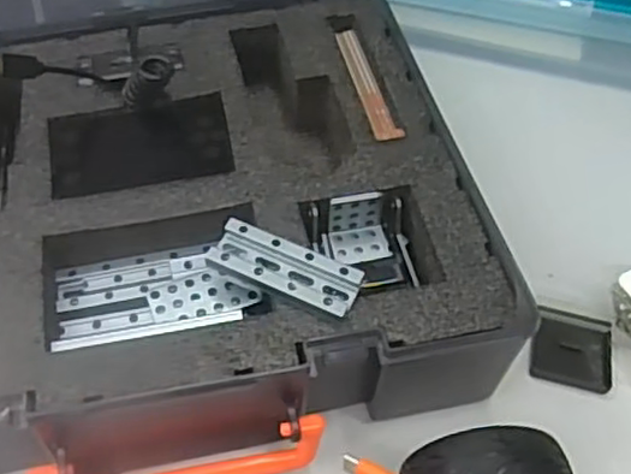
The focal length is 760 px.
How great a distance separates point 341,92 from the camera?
389 mm

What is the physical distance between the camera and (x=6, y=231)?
0.332 m

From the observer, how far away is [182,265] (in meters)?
0.345

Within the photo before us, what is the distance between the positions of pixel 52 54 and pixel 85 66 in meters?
0.022

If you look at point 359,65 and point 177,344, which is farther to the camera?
point 359,65

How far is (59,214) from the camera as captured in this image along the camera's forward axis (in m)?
0.339

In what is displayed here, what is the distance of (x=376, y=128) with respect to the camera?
38.1cm

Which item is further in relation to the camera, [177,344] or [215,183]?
[215,183]

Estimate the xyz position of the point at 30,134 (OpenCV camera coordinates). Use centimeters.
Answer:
(-14.3, -5.1, 36.9)

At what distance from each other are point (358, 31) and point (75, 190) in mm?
185

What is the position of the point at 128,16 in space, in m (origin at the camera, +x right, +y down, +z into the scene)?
(-0.106, -0.125, 0.416)

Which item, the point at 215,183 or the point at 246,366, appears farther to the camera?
the point at 215,183

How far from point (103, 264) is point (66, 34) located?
0.147 metres

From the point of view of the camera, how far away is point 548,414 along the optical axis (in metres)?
0.374

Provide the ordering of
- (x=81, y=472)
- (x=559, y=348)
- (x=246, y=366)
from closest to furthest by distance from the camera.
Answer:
(x=246, y=366)
(x=81, y=472)
(x=559, y=348)

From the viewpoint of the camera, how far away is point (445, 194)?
1.161ft

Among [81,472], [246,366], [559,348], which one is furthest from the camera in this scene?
[559,348]

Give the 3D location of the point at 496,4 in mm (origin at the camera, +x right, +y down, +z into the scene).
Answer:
(132, -170, 551)

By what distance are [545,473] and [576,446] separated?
8.5 cm

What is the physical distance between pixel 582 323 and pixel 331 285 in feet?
0.512

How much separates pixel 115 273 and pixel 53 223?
37 millimetres

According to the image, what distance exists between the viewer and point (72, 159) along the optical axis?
0.366 m

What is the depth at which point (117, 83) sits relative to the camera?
38.9 cm
